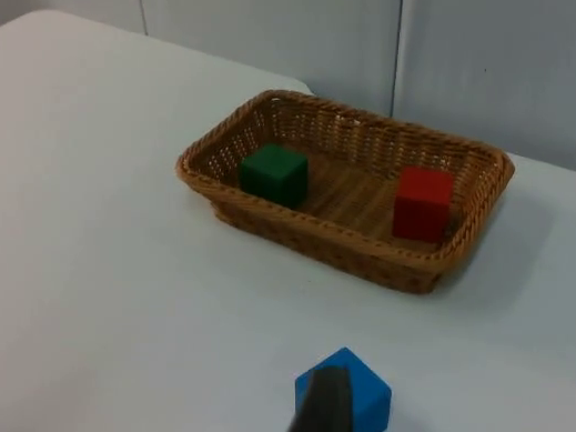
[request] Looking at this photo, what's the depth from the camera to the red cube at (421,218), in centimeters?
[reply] 62.5 cm
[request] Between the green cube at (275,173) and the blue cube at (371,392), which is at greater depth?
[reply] The green cube
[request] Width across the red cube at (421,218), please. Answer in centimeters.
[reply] 4.8 cm
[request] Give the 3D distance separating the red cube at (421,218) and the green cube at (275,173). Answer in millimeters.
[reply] 144 mm
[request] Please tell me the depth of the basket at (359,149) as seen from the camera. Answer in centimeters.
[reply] 73.2 cm
